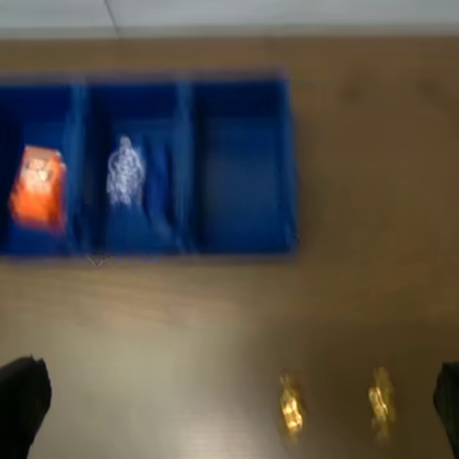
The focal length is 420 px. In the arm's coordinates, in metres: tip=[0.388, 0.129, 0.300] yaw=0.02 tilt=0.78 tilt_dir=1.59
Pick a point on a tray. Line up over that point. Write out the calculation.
Tray: at (242, 242)
Spot straight below the gripper: (247, 356)
Offset right in the picture: about -0.008 m
Offset up in the picture: about 0.112 m
Picture right, in the arm's axes = (cos(yaw), sin(yaw)) = (cos(0.02), sin(0.02)) = (1.000, 0.020)
Picture up, in the arm's axes = (-sin(yaw), cos(yaw)) = (-0.020, 1.000)
Move = offset right * picture right + offset up * picture up = -0.008 * (1.000, 0.020) + 0.112 * (-0.020, 1.000) = (-0.010, 0.112) m
Target = tip + move = (0.388, 0.129) + (-0.010, 0.112) = (0.378, 0.241) m
Length of the move = sqrt((-0.010)^2 + 0.112^2) = 0.112 m
Lined up to begin with (within 0.02 m)? 0.112 >= 0.02, so no
